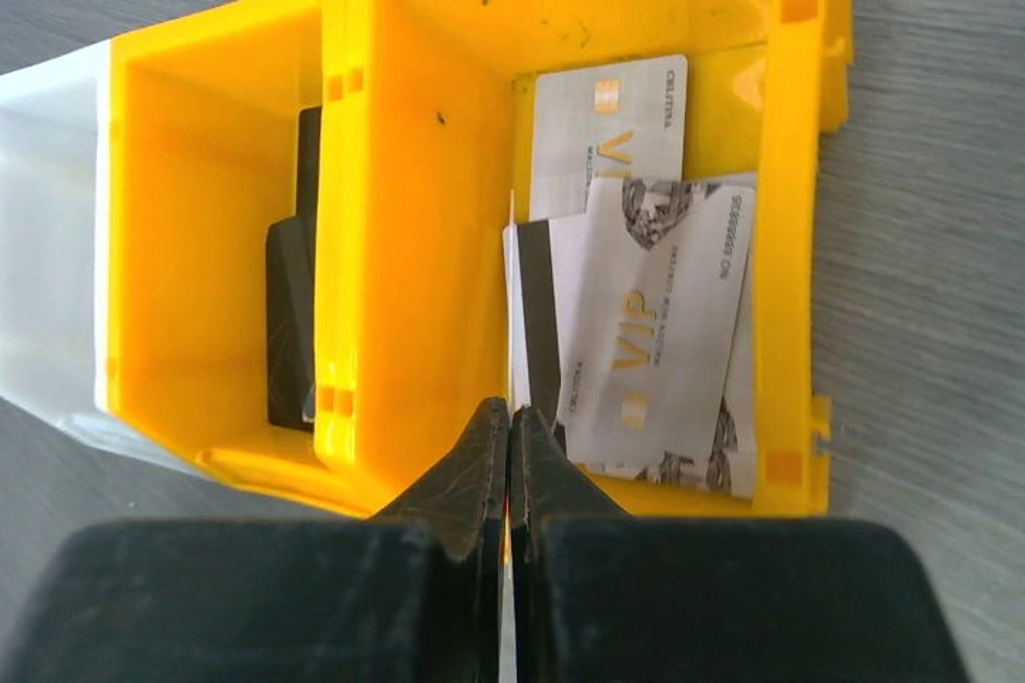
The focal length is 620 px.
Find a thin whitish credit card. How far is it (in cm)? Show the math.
Pixel: (614, 106)
Opposite edges: (533, 147), (684, 126)
Apparent span = √((684 - 533)² + (147 - 126)²) = 152 px
Physical span ≈ 5.2 cm
Distance from the camera = focal length · physical span / apparent span = 620 · 5.2 / 152 = 21.2 cm
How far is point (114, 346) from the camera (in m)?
0.228
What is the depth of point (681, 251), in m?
0.193
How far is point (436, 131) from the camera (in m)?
0.190
